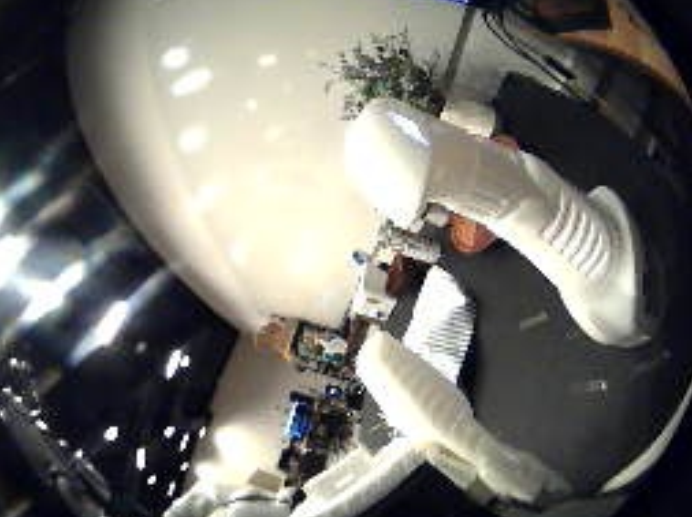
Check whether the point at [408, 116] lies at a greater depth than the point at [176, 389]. No
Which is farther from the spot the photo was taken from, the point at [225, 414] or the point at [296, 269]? The point at [225, 414]
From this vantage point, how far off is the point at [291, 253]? 1.53 m
